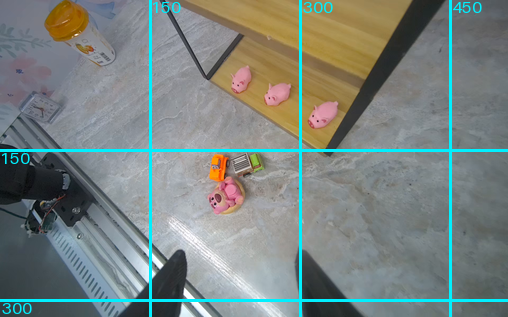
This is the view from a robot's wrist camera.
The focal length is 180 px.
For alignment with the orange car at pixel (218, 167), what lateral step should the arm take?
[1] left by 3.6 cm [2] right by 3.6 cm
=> [1] left by 3.6 cm
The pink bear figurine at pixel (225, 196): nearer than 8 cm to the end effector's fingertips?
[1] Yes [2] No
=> [2] No
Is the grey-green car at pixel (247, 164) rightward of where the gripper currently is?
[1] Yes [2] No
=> [1] Yes
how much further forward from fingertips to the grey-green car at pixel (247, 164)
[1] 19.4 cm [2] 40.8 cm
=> [1] 19.4 cm
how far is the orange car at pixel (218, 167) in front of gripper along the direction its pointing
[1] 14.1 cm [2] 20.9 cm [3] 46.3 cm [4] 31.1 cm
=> [2] 20.9 cm
